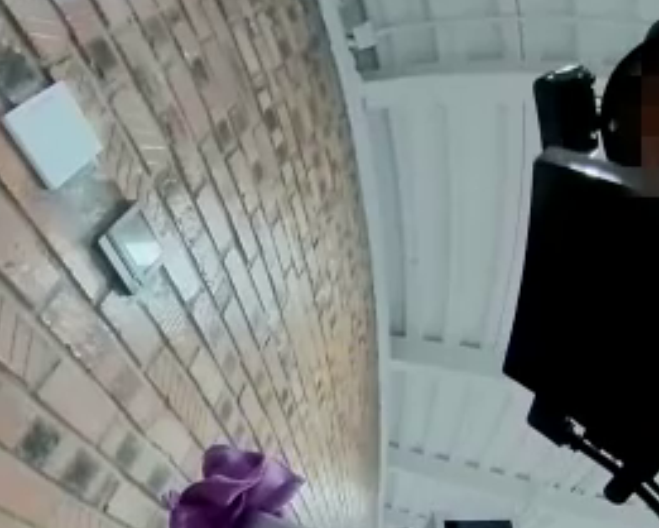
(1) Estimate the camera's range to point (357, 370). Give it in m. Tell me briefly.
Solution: Close to 1.585 meters.
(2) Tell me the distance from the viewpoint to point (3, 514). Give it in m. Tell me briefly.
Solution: About 0.227 meters from the camera.
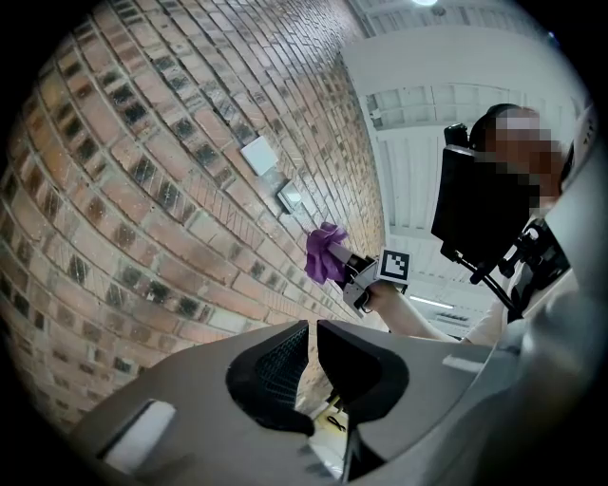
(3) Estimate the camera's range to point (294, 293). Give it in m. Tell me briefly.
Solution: Close to 0.562 meters.
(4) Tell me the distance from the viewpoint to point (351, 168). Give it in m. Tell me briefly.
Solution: About 0.793 meters from the camera.
